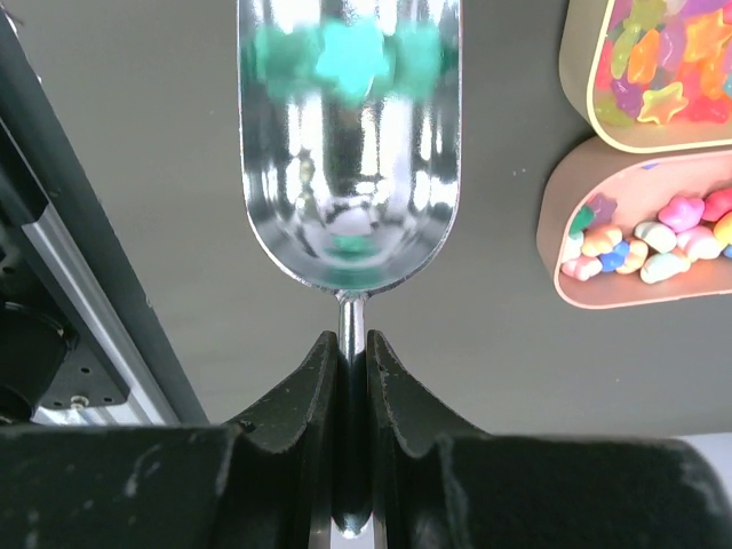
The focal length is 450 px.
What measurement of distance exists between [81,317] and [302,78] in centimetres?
28.1

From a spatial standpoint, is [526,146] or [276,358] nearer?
[526,146]

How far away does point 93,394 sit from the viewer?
1.197ft

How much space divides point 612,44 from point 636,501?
0.217 metres

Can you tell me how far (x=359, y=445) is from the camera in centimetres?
10.8

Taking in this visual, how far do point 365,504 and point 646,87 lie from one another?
215 millimetres

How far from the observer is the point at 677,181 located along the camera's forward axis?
25.8cm

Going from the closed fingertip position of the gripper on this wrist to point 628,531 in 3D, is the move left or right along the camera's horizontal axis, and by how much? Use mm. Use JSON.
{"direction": "right", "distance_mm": 21}

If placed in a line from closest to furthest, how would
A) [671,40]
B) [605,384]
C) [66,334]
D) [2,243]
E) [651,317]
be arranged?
[671,40] → [2,243] → [66,334] → [651,317] → [605,384]

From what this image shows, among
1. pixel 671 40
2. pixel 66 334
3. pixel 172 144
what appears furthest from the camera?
pixel 66 334

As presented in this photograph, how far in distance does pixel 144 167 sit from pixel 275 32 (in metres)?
0.166

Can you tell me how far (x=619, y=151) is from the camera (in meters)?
0.214

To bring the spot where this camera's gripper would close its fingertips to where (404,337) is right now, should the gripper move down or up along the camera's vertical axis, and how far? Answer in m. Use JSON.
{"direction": "down", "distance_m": 0.026}

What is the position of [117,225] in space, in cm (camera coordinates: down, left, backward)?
(-3.1, 14.7, -26.3)

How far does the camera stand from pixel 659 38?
0.192 meters

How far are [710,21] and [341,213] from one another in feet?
0.633

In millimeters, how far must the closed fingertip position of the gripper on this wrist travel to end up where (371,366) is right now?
37

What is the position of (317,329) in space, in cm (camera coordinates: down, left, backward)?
(3.9, 3.6, -33.6)

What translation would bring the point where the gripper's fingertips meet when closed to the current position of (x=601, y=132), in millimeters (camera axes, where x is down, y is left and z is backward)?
(-84, -107, -46)

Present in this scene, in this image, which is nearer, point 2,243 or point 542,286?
point 2,243

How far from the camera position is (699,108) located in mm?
212

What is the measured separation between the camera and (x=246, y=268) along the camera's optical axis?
29.2cm

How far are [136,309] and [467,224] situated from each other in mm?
244

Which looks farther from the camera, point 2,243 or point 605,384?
point 605,384

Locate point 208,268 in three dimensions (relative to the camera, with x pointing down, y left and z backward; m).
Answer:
(-0.007, 0.102, -0.290)

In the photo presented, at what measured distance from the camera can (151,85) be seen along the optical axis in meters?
0.211

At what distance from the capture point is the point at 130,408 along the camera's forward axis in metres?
0.389
